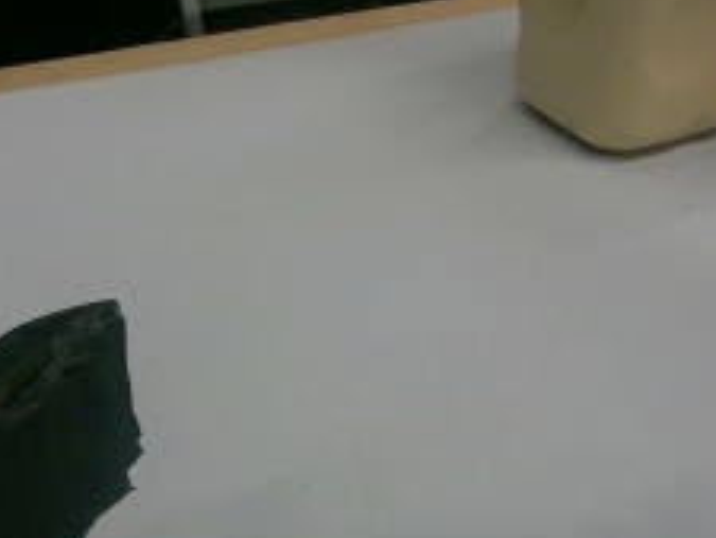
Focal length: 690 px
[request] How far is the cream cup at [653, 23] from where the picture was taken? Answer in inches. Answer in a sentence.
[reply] The cream cup at [653, 23] sits about 9.8 inches away.
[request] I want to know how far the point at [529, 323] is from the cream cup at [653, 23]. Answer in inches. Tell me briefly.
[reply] Somewhere around 4.9 inches.
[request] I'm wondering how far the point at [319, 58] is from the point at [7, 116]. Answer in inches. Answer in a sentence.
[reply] It's about 6.3 inches.
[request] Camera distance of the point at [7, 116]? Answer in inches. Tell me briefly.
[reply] Approximately 13.8 inches.
